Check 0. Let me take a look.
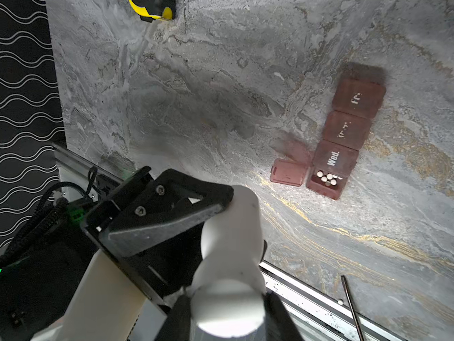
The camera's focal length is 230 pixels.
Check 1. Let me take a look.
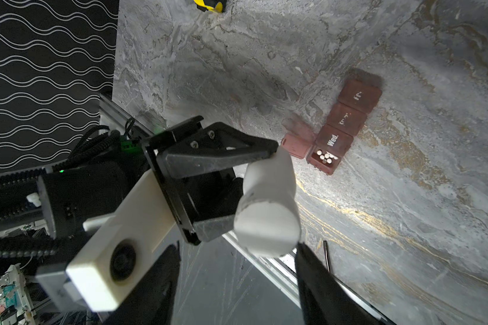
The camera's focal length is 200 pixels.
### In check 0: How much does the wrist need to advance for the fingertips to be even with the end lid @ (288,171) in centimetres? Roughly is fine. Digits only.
17

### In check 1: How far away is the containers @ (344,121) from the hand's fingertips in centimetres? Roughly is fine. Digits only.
22

